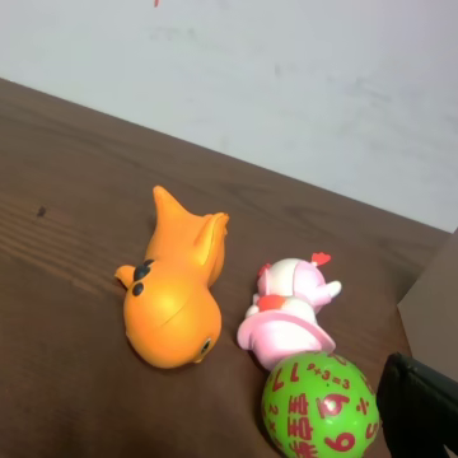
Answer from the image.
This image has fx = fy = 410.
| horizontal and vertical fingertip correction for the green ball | 8 cm right / 11 cm down. |
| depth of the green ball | 22 cm. |
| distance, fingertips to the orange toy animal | 16 cm. |
